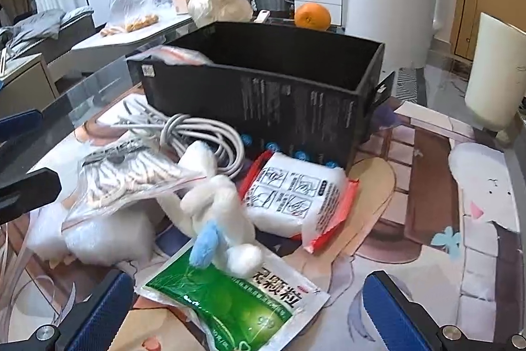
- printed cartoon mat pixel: column 440, row 244
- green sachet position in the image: column 235, row 309
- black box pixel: column 267, row 85
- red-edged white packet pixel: column 294, row 194
